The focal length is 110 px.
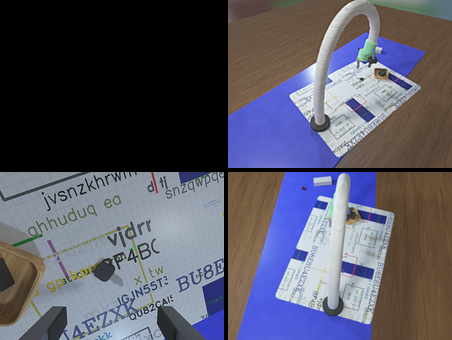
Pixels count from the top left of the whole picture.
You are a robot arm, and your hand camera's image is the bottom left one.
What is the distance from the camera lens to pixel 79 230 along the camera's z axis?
0.144 m

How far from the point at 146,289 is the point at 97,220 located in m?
0.124

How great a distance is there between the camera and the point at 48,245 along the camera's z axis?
14.1 centimetres

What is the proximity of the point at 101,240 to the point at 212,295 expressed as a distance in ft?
0.711

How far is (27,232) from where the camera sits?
13.5 centimetres

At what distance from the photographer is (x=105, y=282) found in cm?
16.3

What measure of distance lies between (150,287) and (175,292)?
0.153 feet

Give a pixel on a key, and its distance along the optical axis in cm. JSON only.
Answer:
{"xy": [107, 273], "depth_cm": 15.7}

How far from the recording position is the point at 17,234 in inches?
5.26

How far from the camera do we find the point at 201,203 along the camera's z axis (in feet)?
0.540

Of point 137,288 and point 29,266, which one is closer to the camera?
point 29,266

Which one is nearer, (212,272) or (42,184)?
(42,184)

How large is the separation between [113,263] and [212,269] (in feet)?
0.558

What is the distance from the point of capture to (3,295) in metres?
0.141

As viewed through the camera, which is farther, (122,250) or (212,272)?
(212,272)

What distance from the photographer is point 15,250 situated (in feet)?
0.414

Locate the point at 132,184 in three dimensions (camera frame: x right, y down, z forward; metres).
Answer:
(0.026, -0.091, 0.144)

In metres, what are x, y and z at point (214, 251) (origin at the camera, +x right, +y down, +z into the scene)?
(0.166, -0.007, 0.183)
